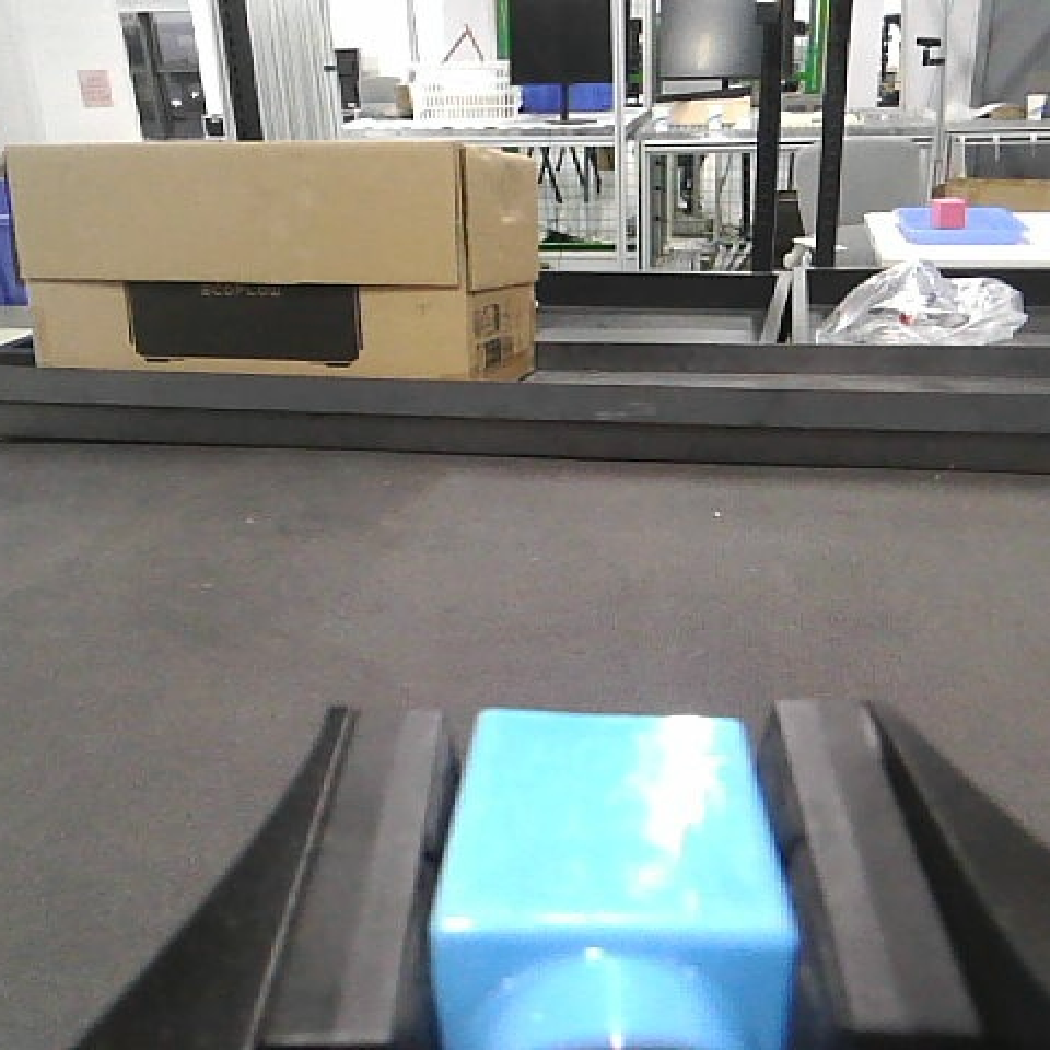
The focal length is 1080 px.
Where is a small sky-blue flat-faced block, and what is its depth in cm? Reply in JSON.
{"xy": [617, 841], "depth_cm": 9.0}
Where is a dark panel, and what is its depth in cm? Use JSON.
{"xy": [246, 324], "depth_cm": 105.9}
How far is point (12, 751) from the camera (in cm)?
63.6
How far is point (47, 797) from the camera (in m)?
0.598
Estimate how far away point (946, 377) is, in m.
1.191
